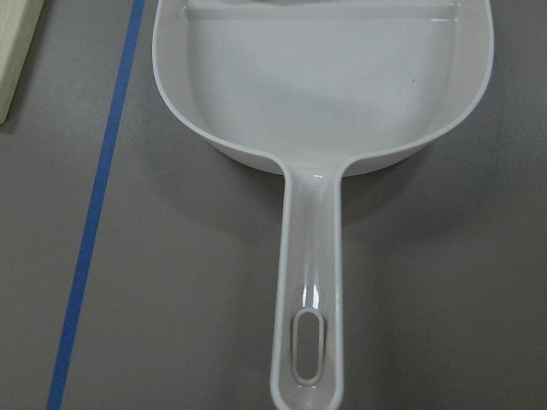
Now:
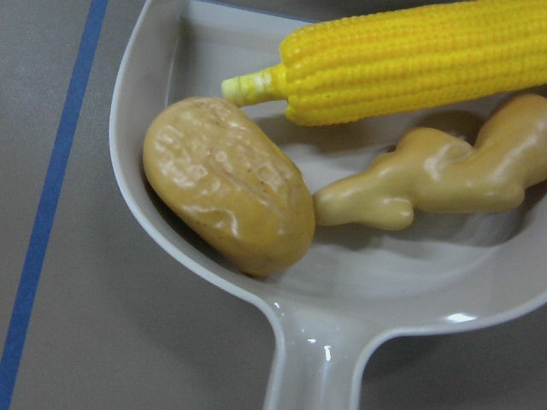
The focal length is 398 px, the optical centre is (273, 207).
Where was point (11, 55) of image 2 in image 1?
[70, 74]
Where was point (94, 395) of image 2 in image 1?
[137, 317]
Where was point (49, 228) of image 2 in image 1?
[102, 200]
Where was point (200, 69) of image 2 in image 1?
[209, 79]
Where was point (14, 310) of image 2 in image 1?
[78, 259]
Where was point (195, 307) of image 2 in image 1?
[208, 254]
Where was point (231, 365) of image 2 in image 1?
[235, 294]
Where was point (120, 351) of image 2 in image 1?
[154, 286]
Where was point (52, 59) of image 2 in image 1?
[100, 76]
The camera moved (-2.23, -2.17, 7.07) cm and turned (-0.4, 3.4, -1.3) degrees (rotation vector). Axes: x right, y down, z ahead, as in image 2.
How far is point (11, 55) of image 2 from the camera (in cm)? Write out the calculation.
Same point in image 1: (70, 74)
Lens distortion: small
With the camera's turn undone = (70, 74) rotated by (0.4, -3.4, 1.3) degrees = (42, 61)
Shift in x = 42 − 11 = 31 px
Pixels from centre = 42 − 273 = -231 px
Depth = (focal length × move right − pixels from centre × move ahead) / shift = (398 × (-2.23) − (-231) × 7.07) / 31 = (-887.54 − (-1633.17)) / 31 = 745.63 / 31 = 24.1 cm
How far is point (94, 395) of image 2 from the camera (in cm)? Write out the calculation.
Same point in image 1: (137, 317)
Lens distortion: small
With the camera's turn undone = (137, 317) rotated by (0.4, -3.4, 1.3) degrees = (108, 313)
Shift in y = 313 − 395 = -82 px
Pixels from centre = 313 − 207 = 106 px
Depth = (focal length × move down − pixels from centre × move ahead) / shift = (398 × (-2.17) − 106 × 7.07) / (-82) = (-863.66 − 749.42) / (-82) = -1613.08 / (-82) = 19.7 cm
